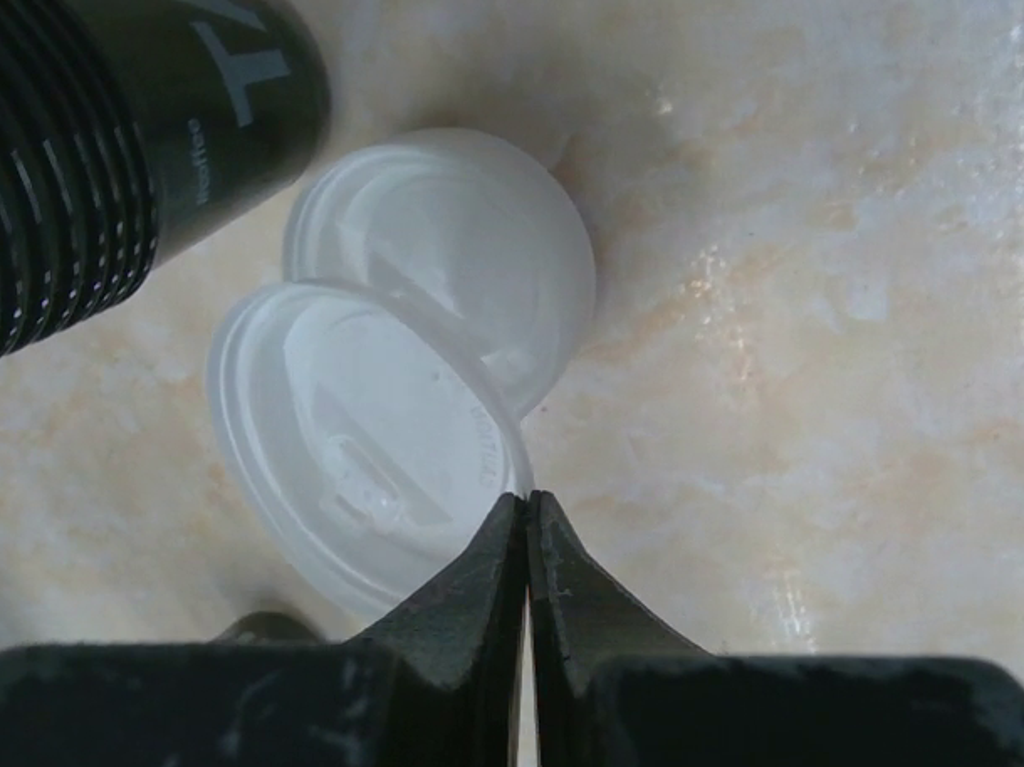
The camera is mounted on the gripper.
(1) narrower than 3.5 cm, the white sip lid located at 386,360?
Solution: No
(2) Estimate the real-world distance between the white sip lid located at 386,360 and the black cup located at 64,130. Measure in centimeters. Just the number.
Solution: 7.9
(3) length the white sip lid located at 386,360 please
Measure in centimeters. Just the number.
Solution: 13.6
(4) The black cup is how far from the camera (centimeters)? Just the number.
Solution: 14.5
